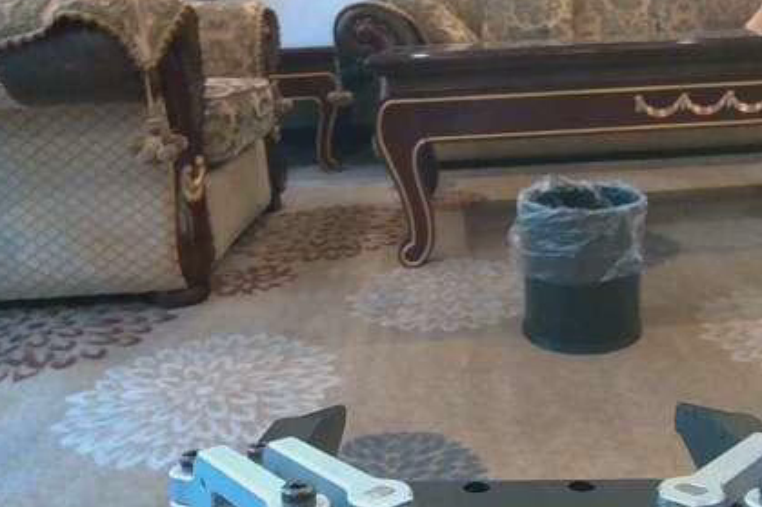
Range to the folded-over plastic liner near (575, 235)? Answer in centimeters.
About 121.1 centimeters
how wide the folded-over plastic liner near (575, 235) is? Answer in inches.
About 8.7 inches
